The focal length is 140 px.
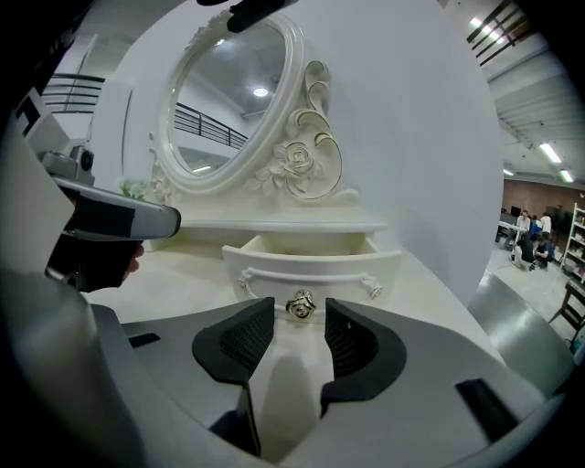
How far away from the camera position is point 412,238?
0.26 metres

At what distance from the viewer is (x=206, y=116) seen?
297.4 centimetres

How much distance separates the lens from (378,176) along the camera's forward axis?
0.24 meters

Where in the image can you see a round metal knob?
[301, 304]

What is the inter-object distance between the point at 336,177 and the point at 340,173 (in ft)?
0.04

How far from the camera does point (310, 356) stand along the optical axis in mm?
96

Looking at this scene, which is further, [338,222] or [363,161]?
[363,161]

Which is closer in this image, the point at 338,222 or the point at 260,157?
the point at 338,222

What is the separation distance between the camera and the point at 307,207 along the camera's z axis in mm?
269

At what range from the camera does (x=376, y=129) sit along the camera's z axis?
0.21 meters

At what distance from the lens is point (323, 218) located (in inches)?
6.96

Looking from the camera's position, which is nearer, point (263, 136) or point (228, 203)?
point (263, 136)

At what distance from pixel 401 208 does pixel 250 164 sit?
32.8 cm

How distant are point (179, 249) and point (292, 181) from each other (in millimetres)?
341

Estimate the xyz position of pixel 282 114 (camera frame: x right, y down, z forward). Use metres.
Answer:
(-0.028, -0.227, 0.217)

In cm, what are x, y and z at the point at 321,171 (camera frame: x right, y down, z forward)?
(4.4, -11.4, 24.1)

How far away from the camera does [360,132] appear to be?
0.707ft

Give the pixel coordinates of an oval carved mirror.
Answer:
(233, 101)

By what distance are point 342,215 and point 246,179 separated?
0.22 metres
